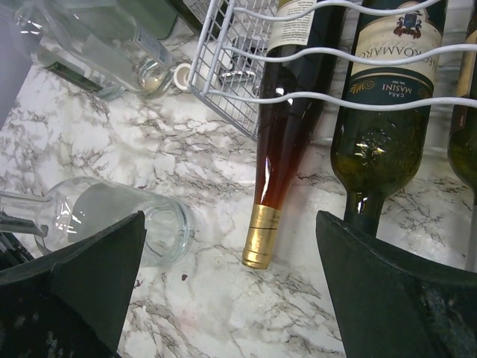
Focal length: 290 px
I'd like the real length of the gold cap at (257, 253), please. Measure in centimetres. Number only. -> 6.1
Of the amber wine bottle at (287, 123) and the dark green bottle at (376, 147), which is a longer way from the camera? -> amber wine bottle
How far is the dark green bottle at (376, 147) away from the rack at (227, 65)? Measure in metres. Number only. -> 0.242
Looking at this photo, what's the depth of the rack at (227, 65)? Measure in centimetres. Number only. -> 39.4
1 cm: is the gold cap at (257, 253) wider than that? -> yes
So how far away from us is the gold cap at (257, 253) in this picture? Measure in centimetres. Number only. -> 28.7
